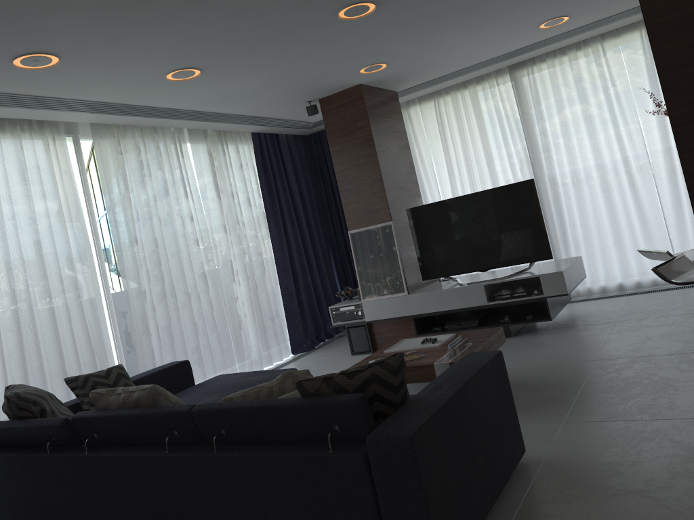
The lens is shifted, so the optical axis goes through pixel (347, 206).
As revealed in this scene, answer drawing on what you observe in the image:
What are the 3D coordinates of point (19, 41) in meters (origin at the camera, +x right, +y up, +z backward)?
(-1.75, 0.88, -3.20)

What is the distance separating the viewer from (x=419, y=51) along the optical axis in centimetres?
509

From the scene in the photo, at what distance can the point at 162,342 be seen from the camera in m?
5.23

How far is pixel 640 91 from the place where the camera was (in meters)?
5.81

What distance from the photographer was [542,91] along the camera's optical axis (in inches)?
248

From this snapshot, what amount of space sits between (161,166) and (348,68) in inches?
77.3

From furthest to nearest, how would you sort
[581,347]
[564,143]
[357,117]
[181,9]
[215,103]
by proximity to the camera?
[564,143] → [357,117] → [215,103] → [581,347] → [181,9]

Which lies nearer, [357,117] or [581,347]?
[581,347]

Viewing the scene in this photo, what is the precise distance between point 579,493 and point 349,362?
347 cm

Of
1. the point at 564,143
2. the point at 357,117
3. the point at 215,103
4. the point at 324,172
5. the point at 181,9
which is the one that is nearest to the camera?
the point at 181,9

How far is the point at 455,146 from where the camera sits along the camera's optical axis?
684 centimetres

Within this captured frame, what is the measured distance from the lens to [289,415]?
219 cm

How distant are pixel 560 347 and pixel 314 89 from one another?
3.04 m

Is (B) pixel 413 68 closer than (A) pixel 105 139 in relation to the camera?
No

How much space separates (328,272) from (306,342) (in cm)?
101

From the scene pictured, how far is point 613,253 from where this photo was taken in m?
6.07

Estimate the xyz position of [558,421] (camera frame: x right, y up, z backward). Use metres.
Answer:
(1.07, -1.09, -3.04)

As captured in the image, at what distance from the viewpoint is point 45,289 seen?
4436mm

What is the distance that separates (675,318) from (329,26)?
11.0 ft

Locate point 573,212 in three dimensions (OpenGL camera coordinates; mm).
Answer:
(2352, -59, -6230)

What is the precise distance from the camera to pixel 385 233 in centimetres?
567

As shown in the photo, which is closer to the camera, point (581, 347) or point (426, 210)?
point (581, 347)

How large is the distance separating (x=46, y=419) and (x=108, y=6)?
208 cm
